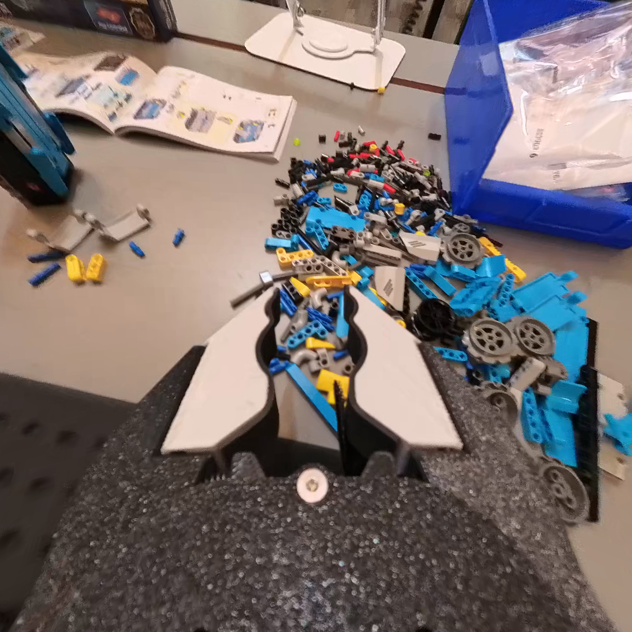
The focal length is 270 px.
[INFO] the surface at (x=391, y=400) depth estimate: 7.3 cm.
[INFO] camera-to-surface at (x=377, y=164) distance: 30.6 cm.
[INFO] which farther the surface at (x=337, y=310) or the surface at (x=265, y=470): The surface at (x=337, y=310).
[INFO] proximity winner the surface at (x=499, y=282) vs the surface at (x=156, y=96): The surface at (x=499, y=282).
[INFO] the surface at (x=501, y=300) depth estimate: 23.4 cm.
